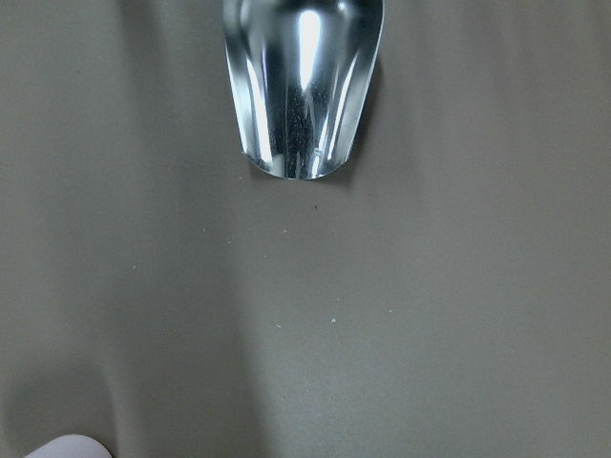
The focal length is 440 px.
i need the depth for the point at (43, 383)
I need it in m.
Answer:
~0.308 m
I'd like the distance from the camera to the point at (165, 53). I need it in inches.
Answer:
~12.0 in
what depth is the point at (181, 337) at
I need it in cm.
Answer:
~30.8 cm
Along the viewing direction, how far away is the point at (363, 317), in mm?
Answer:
~308 mm
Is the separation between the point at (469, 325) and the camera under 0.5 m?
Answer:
yes
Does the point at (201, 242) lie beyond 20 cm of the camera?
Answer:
yes
